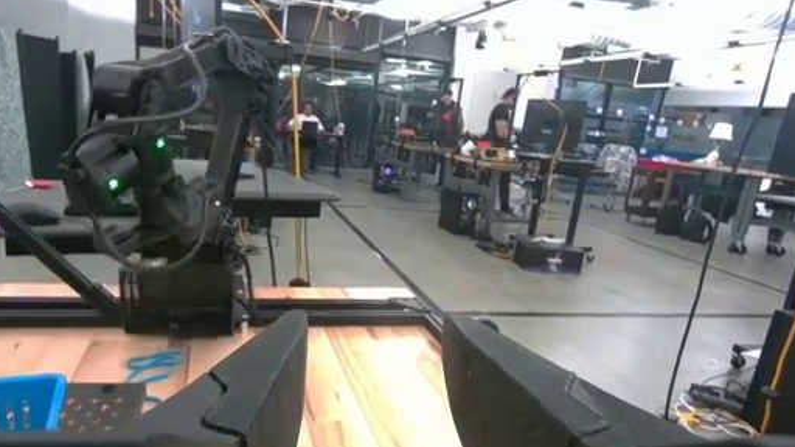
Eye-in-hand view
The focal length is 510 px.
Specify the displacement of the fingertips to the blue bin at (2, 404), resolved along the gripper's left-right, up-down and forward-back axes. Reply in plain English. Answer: Relative to the gripper's fingertips, the blue bin at (2, 404) is positioned 0.186 metres left, 0.115 metres down and 0.120 metres forward.
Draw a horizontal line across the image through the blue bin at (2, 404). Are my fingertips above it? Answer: Yes.
